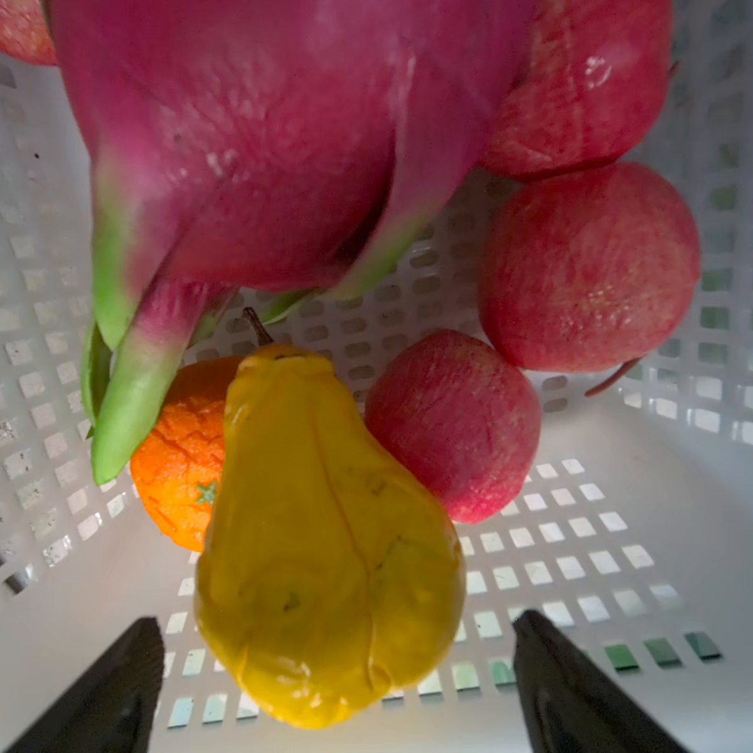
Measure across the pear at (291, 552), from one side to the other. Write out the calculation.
True size ≈ 5.8 cm
Edge pixels: (198, 625), (402, 465)
Size in pixels = sqrt((402 - 198)^2 + (625 - 465)^2) = 259 px
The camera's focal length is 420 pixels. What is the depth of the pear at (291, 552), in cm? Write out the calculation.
Distance from the camera = focal length * true size / size in pixels = 420 * 5.8 / 259 = 9.4 cm
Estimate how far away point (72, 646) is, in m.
0.14
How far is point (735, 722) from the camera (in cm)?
10.0
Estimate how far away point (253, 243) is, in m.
0.08
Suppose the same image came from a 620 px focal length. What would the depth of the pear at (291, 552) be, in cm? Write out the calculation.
Distance from the camera = focal length * true size / size in pixels = 620 * 5.8 / 259 = 13.9 cm
